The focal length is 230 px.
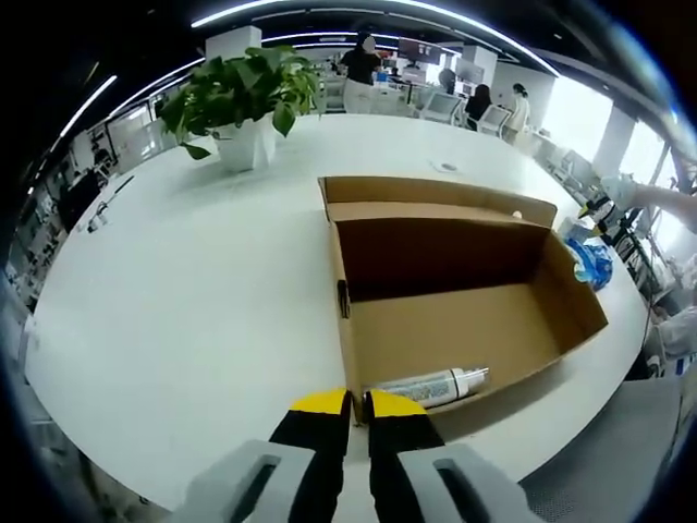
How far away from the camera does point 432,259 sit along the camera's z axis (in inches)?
9.29

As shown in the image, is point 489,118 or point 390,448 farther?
point 489,118

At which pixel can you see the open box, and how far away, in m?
[457,294], 0.258 m

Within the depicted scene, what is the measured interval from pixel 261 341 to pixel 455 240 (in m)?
0.222

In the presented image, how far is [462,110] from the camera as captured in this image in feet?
7.303

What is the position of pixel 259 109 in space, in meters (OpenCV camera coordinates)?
(-0.190, -0.334, 0.313)

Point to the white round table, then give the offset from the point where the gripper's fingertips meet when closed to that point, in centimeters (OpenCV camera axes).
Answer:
[196, 327], offset (-18.5, -0.1, 8.9)

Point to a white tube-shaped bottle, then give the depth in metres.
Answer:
[433,385], 0.167 metres

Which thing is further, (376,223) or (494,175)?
(494,175)

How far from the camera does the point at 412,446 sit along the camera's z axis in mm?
61

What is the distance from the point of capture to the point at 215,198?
1.202 feet

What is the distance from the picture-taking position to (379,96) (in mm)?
2075

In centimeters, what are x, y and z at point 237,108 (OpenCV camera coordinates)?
(-21.7, -31.4, 27.6)

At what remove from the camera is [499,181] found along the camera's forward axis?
0.494 metres

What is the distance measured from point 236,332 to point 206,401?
0.271 feet

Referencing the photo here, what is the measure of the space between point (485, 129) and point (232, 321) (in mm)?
3279

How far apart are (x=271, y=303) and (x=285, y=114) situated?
1.088ft

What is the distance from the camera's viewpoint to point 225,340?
0.210 m

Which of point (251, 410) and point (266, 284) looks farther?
point (266, 284)

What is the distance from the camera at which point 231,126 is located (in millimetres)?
313
